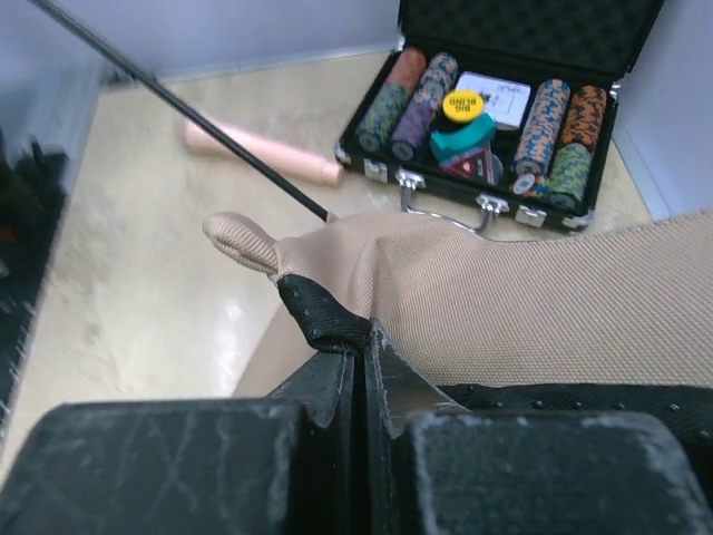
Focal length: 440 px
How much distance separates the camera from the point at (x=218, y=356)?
17.8 inches
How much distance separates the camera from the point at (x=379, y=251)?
7.0 inches
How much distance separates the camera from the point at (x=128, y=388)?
17.4 inches
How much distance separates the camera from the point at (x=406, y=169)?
19.7 inches
